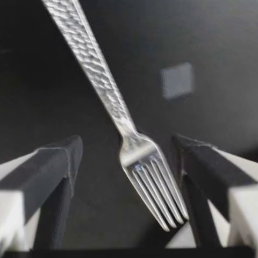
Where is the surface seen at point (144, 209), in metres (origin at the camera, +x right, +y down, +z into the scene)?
(0.010, 0.055, 0.234)

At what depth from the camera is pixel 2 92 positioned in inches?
6.60

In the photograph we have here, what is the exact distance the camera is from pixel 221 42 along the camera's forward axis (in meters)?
0.18

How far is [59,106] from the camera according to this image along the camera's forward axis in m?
0.18

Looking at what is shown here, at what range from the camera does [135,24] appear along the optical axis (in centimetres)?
16.9

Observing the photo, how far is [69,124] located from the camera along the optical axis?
186 millimetres

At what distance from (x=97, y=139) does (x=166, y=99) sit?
0.147 ft

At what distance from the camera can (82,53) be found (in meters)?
0.17

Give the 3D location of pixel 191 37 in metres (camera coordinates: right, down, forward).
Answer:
(0.033, -0.048, 0.179)

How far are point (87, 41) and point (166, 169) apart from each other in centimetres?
9.8

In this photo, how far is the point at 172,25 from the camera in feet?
0.57

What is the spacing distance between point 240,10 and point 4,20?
0.387 ft

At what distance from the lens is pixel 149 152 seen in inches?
8.27

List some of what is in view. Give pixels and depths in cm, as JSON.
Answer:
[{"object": "fork", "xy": [107, 91], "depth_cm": 18.2}]

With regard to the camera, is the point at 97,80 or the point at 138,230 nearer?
the point at 97,80
